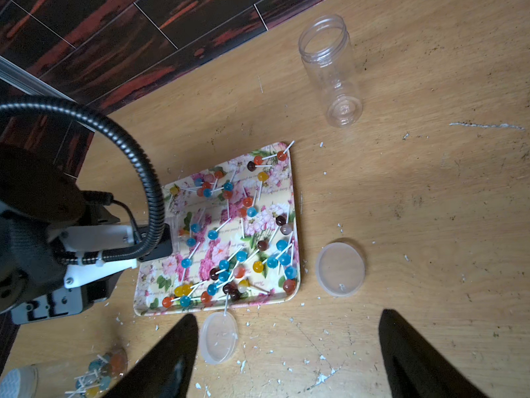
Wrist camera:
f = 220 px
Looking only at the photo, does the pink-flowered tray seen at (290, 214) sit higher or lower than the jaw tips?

The pink-flowered tray seen at (290, 214) is higher in the photo.

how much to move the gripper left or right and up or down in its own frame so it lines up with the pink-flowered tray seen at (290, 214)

Go 6 millimeters right and 67 millimeters down.

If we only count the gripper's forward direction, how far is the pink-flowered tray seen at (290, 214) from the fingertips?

That'd be 200 millimeters.

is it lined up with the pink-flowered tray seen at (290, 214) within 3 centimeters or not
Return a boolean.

False

